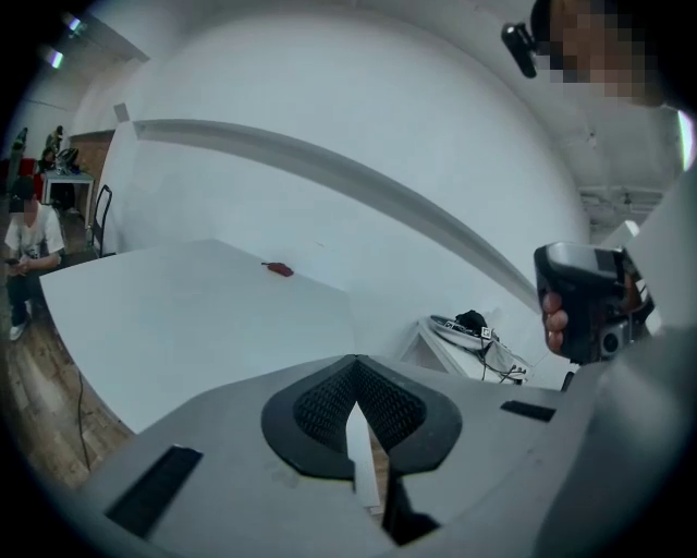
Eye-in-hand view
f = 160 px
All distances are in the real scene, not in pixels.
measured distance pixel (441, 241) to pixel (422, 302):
40 cm
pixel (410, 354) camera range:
107 cm
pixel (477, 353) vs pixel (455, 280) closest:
pixel (477, 353)
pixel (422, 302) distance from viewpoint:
100 cm
